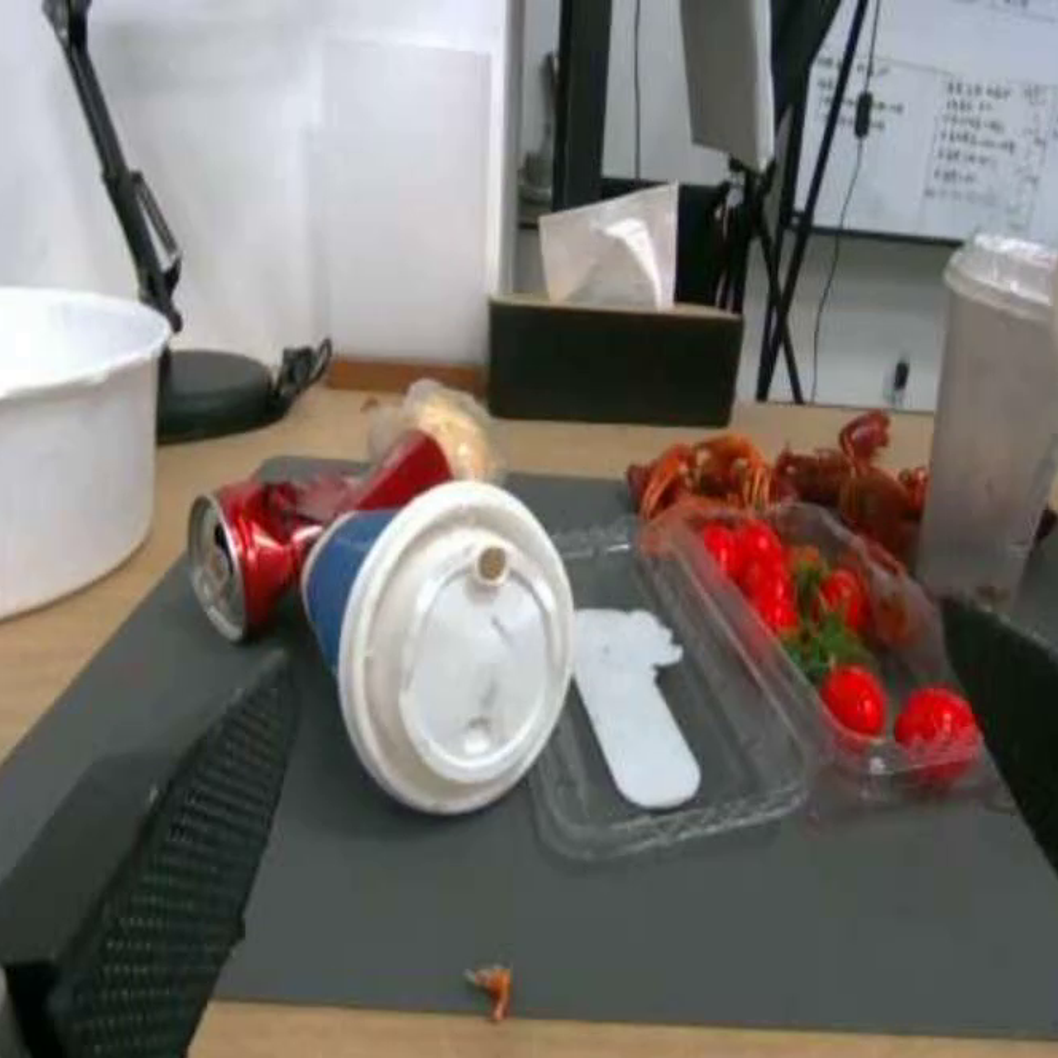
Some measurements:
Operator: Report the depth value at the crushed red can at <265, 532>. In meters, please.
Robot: 0.357 meters
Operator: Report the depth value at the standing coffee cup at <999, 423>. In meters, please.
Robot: 0.421 meters
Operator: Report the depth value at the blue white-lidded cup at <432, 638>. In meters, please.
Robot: 0.260 meters
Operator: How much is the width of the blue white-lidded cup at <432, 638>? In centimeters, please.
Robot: 8.9 centimeters
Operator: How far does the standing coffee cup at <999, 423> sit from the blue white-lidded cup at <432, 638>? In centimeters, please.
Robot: 33.7 centimeters
